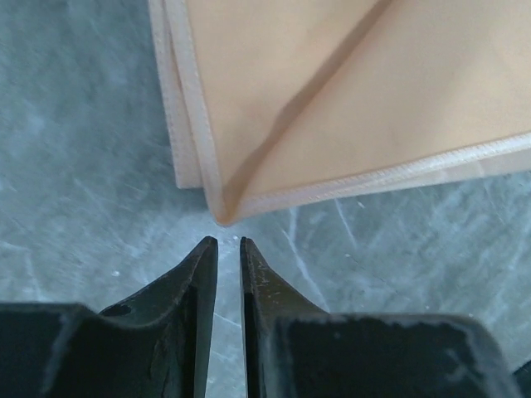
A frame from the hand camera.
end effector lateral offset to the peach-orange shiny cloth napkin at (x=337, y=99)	right: 46 millimeters
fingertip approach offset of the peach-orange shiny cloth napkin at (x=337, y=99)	48 millimeters
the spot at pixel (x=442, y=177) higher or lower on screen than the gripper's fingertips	higher
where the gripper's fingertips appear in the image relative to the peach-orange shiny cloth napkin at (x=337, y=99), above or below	below
